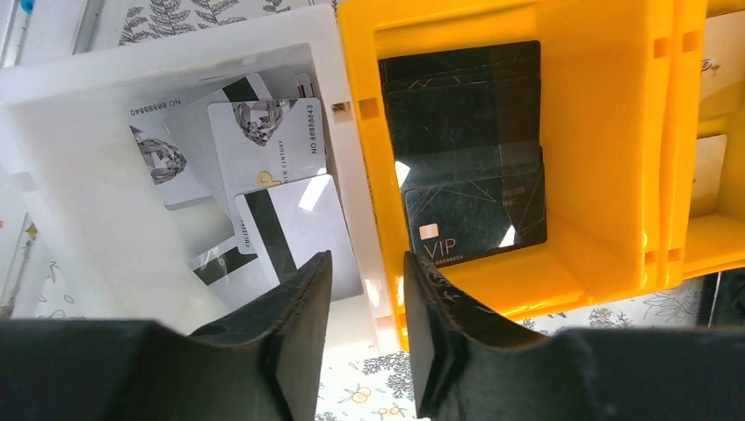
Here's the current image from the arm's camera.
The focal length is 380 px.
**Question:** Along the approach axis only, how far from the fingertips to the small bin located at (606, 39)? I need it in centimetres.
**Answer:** 7.5 centimetres.

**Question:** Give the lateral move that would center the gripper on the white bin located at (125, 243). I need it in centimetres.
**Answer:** 10.6 centimetres to the left.

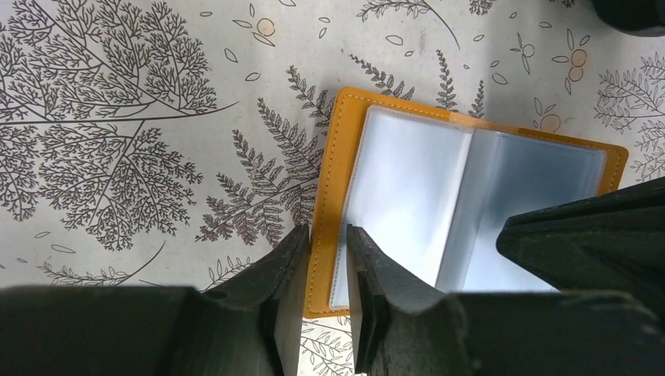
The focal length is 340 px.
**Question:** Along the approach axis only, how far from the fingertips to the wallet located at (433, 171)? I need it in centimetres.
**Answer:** 2.9 centimetres.

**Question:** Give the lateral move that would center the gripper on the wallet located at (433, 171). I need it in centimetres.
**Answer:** 4.9 centimetres to the right.

